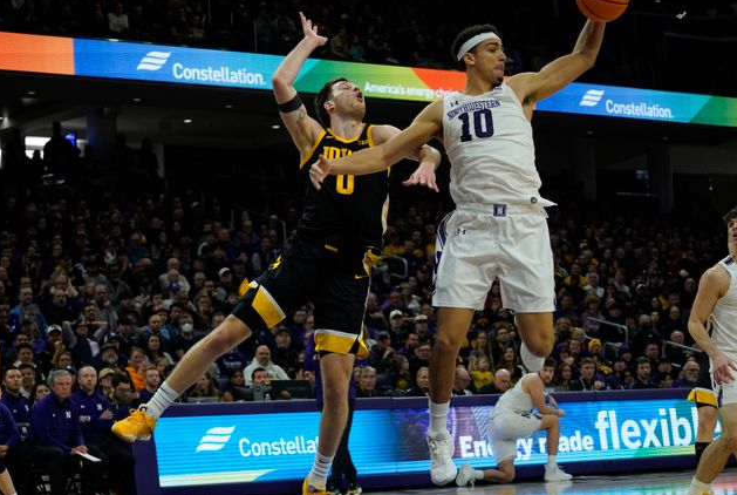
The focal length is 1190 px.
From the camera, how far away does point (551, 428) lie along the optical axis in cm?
1635

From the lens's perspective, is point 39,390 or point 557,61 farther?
point 39,390

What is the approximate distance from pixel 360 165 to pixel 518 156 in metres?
1.01

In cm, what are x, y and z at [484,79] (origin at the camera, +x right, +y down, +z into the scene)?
(72, -104, 739)

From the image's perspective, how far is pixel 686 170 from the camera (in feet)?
122

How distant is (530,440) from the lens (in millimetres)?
16847

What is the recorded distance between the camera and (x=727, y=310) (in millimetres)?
9732

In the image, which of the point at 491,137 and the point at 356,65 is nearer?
the point at 491,137

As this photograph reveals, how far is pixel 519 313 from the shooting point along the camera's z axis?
284 inches

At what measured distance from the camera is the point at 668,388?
60.6 ft

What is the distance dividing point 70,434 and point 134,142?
18.4m

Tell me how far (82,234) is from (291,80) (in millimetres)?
13241

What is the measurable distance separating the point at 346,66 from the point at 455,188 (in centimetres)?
1835

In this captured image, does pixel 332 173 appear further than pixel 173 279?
No

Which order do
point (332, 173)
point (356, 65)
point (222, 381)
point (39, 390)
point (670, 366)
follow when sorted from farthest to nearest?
point (356, 65)
point (670, 366)
point (222, 381)
point (39, 390)
point (332, 173)

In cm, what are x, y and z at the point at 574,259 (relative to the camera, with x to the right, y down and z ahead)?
(468, 28, 2716)

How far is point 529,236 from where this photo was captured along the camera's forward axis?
7.17 metres

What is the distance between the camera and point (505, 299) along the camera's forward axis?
289 inches

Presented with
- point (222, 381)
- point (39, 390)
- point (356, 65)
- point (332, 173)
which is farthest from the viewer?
point (356, 65)

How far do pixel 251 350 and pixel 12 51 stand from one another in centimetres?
743

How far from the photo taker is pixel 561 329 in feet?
71.8

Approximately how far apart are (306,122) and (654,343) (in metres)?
15.7

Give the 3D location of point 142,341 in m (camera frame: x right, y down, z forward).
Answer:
(-3.25, 1.36, 17.11)
